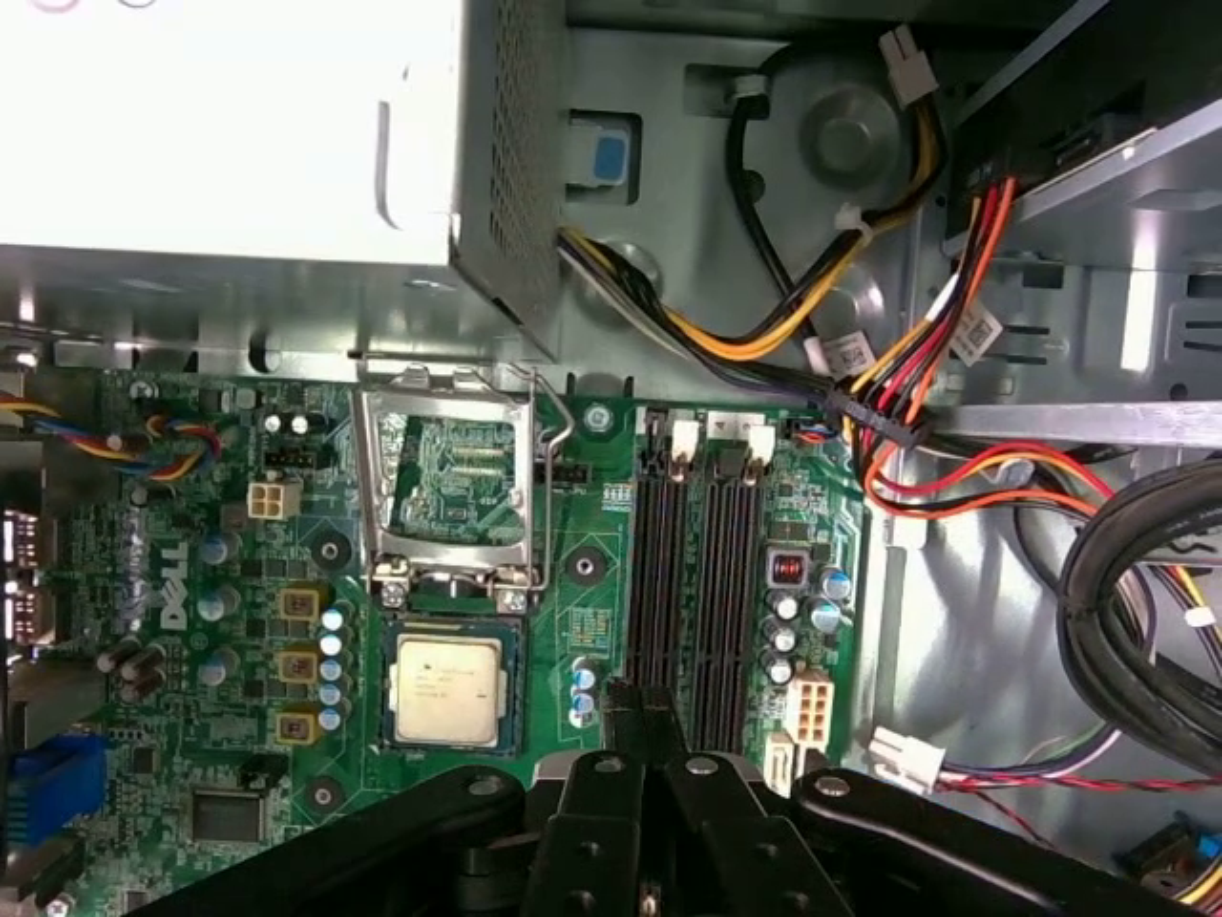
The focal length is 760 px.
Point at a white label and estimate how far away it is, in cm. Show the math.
Pixel: (978, 329)
Edges: (957, 352), (990, 313)
Size in the image = √((990 - 957)² + (352 - 313)²) = 51 px
True size ≈ 1.3 cm
Distance from the camera = focal length · true size / size in the image = 760 · 1.3 / 51 = 19.4 cm
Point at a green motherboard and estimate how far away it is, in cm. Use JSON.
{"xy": [707, 545], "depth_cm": 21.8}
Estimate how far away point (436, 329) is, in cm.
14.5
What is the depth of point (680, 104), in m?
0.22
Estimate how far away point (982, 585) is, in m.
0.24
